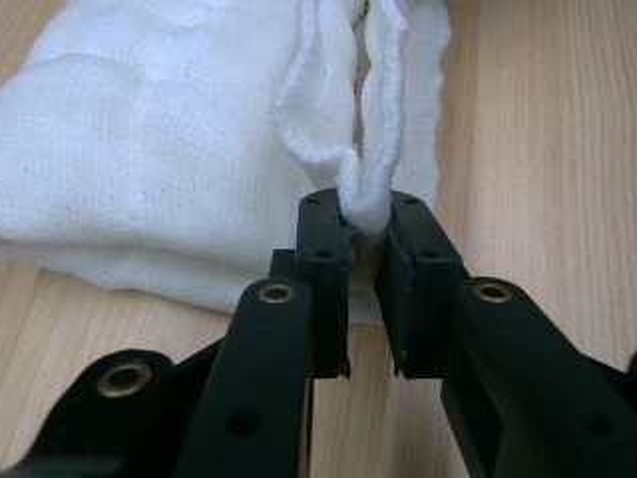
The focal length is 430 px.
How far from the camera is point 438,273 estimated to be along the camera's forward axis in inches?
3.00

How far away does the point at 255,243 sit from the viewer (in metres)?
0.111

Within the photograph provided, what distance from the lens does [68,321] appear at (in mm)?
129

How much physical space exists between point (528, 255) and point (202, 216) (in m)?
0.091

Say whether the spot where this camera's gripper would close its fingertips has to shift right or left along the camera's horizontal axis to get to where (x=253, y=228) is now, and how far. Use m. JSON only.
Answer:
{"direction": "left", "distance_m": 0.029}

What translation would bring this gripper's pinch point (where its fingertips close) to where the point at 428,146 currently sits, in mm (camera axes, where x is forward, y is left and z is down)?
(22, -22, -31)

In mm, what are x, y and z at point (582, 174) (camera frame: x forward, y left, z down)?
(132, -82, -20)

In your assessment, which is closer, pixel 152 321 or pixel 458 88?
pixel 152 321

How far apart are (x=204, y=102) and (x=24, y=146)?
0.045 metres

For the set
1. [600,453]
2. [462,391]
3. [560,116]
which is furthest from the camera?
[560,116]

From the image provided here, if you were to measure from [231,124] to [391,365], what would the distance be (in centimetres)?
7.6

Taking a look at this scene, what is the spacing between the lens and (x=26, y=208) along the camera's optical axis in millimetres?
106

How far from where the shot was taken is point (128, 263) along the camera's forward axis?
4.76 inches

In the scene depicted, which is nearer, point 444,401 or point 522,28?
point 444,401

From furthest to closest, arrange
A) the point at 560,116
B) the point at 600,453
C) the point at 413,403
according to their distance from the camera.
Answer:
the point at 560,116
the point at 413,403
the point at 600,453

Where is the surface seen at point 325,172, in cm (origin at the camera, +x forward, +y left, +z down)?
(9.9, -0.2, -1.5)

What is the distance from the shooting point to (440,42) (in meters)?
0.150

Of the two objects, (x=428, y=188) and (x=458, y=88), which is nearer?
(x=428, y=188)

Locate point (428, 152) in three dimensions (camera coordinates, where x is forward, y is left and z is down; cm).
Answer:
(13.2, -3.4, -2.7)

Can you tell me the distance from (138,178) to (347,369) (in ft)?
0.224

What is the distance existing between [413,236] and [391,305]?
16 millimetres

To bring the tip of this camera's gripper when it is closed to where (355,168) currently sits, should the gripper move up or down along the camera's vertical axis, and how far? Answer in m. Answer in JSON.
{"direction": "up", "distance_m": 0.018}

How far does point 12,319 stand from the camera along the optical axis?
131mm

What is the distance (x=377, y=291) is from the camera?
0.103 metres

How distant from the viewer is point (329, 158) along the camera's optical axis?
3.81 inches

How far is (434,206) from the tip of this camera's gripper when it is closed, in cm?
3.2

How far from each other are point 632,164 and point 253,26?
125mm
